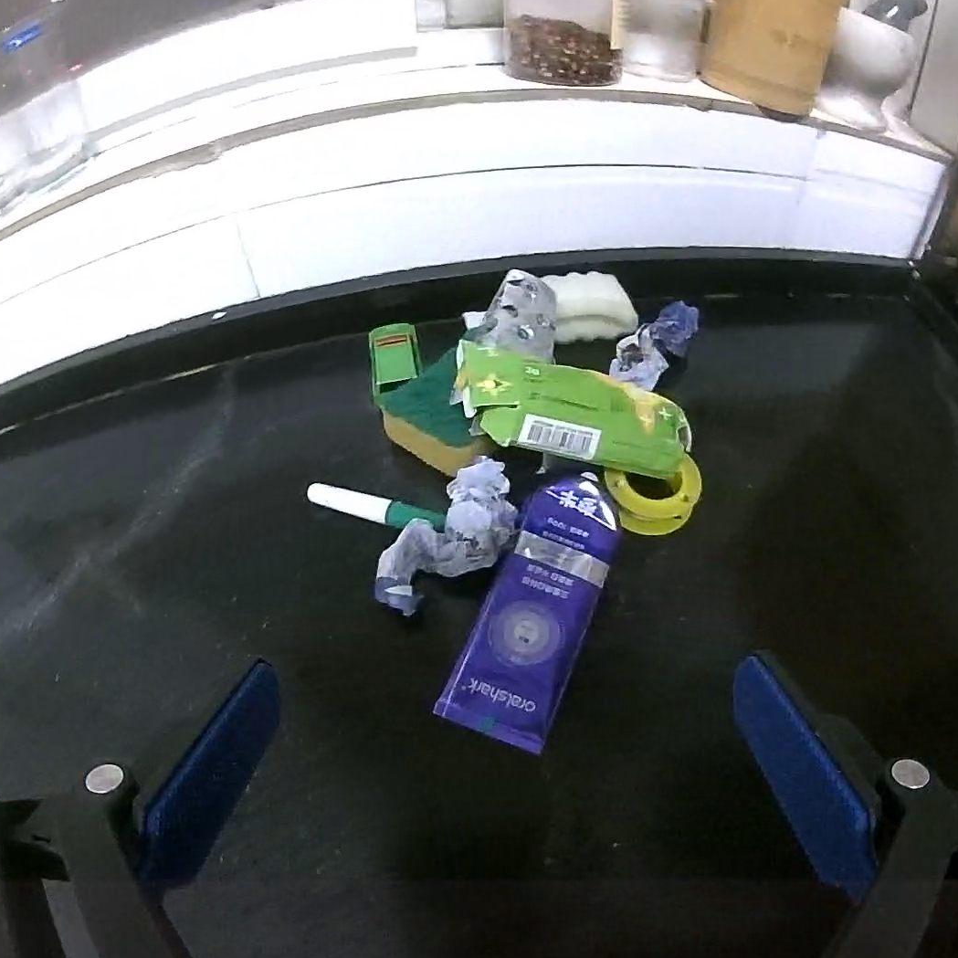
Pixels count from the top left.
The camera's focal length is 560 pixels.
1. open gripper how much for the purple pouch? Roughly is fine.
5 cm
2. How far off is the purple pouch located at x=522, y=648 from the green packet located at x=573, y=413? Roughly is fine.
12 cm
